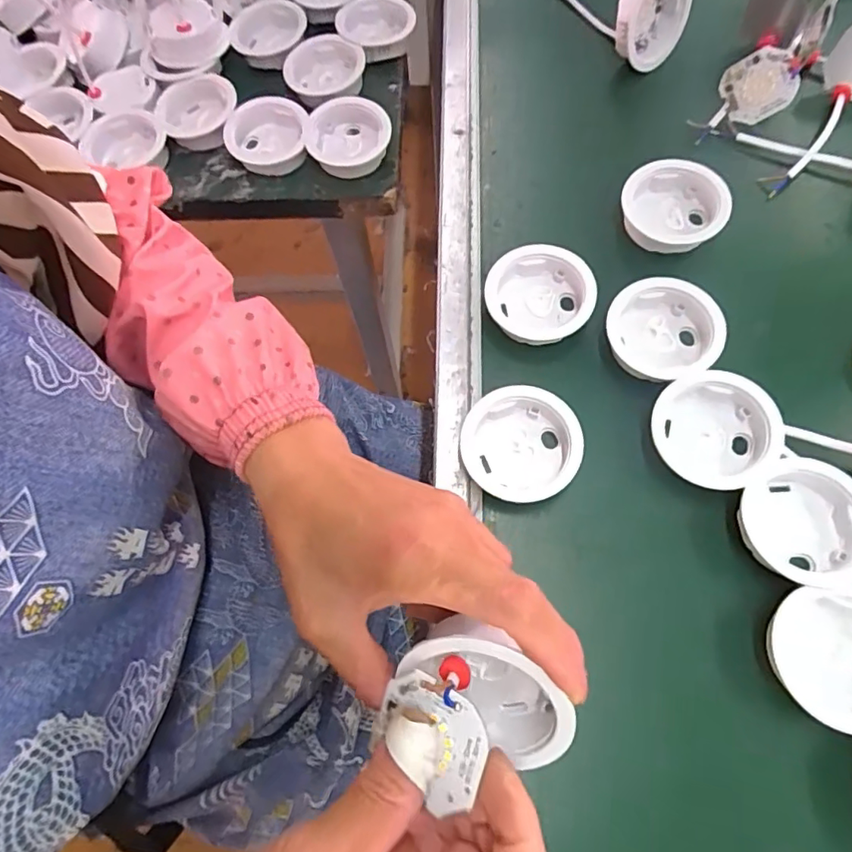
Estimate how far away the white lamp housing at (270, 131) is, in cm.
46.6
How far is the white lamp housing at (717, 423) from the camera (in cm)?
33.4
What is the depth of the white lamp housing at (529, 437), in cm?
34.3
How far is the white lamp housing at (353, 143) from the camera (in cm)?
46.3
